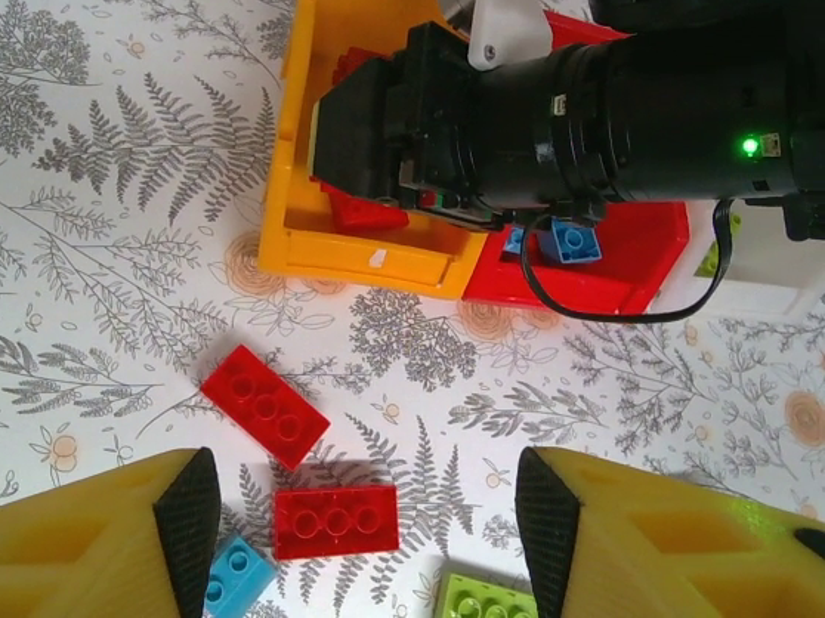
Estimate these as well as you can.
For pointing at the blue brick located at <241, 574>, the required shift in the wrist image is down.
Measured from the camera, the blue brick located at <241, 574> is 27 centimeters away.
